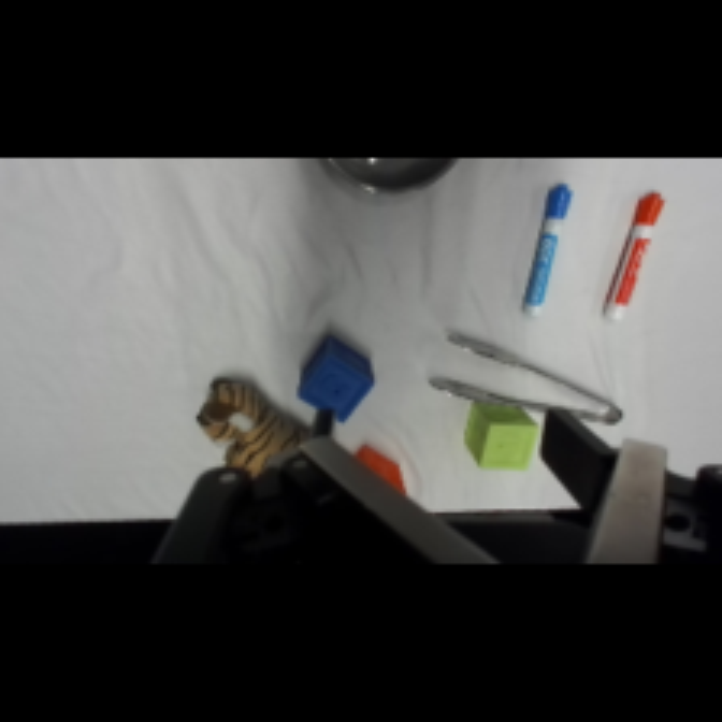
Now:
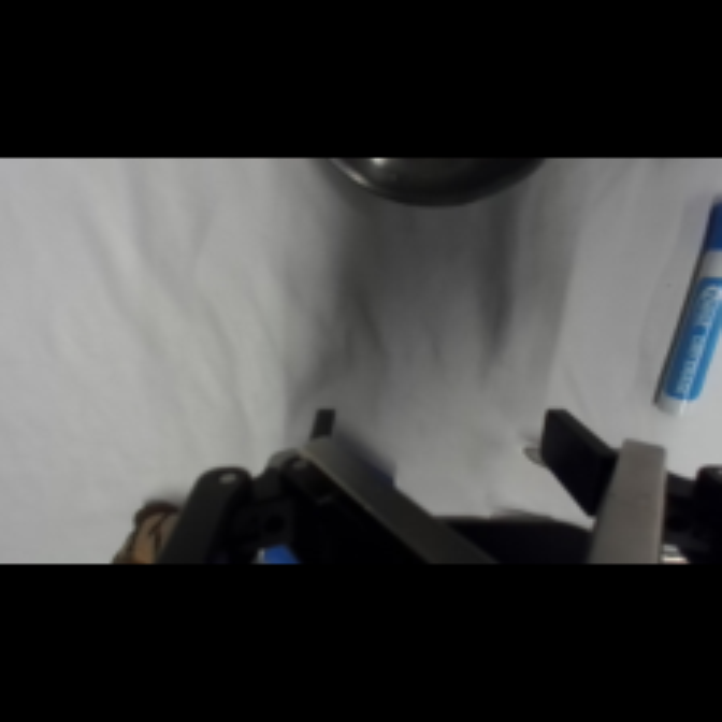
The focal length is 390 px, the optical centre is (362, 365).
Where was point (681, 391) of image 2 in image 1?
[534, 300]
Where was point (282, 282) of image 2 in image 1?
[302, 236]
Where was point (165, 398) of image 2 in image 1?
[230, 310]
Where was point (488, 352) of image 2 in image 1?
[424, 279]
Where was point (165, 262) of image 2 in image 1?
[232, 224]
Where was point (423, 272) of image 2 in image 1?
[386, 230]
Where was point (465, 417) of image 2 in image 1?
[412, 319]
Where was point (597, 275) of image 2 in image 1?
[485, 232]
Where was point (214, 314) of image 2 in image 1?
[261, 256]
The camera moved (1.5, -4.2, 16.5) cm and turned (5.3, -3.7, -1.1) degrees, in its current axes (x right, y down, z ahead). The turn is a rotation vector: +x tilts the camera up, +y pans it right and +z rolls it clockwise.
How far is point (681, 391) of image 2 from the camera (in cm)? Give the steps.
Match in image 1: (534, 300)
Lens distortion: small
With the camera's turn undone = (534, 300) rotated by (-5.3, 3.7, 1.1) degrees = (564, 339)
Shift in x = 564 - 681 = -117 px
Pixels from centre = 564 - 362 = 202 px
Depth = (focal length × move right - pixels from centre × move ahead) / shift = (390 × 1.5 - 202 × 16.5) / (-117) = (585 - 3333) / (-117) = -2748 / (-117) = 23.5 cm
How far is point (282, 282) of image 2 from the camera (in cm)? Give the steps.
Match in image 1: (302, 236)
Lens distortion: small
With the camera's turn undone = (302, 236) rotated by (-5.3, 3.7, 1.1) degrees = (331, 275)
Shift in x = 331 - 282 = 49 px
Pixels from centre = 331 - 362 = -31 px
Depth = (focal length × move right - pixels from centre × move ahead) / shift = (390 × 1.5 - (-31) × 16.5) / 49 = (585 - (-511.5)) / 49 = 1096.5 / 49 = 22.4 cm
